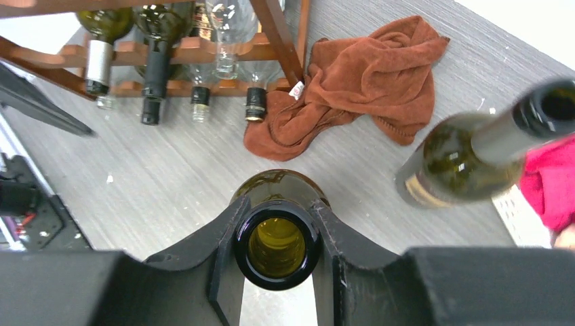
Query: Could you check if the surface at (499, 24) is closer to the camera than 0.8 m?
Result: yes
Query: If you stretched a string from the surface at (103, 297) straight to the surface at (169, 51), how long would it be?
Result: 0.392 m
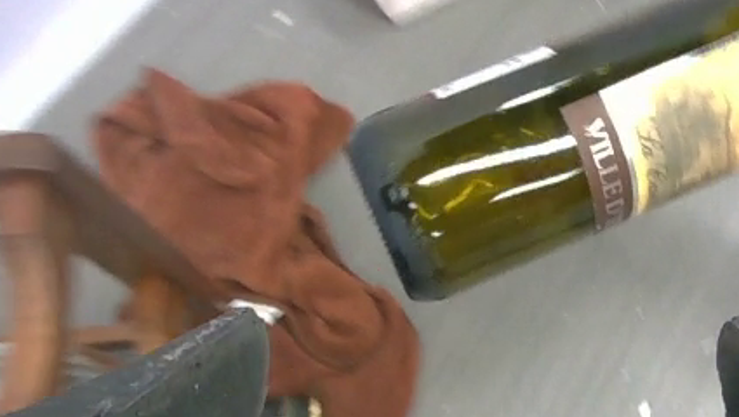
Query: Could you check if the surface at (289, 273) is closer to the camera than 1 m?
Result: yes
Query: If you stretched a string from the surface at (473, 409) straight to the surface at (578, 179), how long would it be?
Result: 0.282 m
